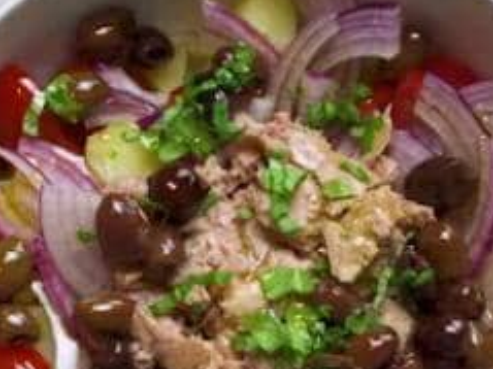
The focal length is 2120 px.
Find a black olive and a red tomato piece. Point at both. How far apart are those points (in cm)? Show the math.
Black olive: pixel (442, 184), depth ≈ 59.0 cm
Red tomato piece: pixel (11, 104), depth ≈ 60.1 cm
Offset in the image plane ≈ 12.3 cm
Depth offset = 60.1 − 59.0 = 1.1 cm
Distance = √(offset in the image plane² + depth offset²) = √(12.3² + 1.1²) = 12.3 cm
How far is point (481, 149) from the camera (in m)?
0.599
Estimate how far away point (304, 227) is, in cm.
59.4
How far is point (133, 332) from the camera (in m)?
0.591
